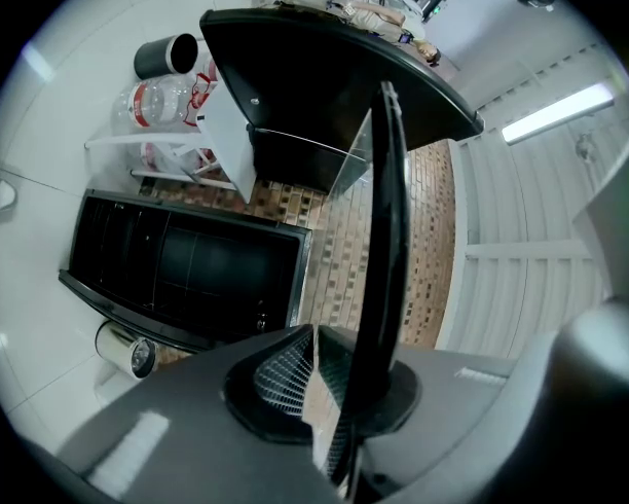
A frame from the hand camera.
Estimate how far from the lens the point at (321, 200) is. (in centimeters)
About 88 centimeters.

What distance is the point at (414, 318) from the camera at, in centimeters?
About 103 centimeters.

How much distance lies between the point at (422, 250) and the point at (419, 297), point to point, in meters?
About 0.37 meters.

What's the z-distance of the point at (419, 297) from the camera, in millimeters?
About 1044 millimeters.

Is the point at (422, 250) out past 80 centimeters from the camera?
Yes.

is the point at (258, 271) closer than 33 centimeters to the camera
No.

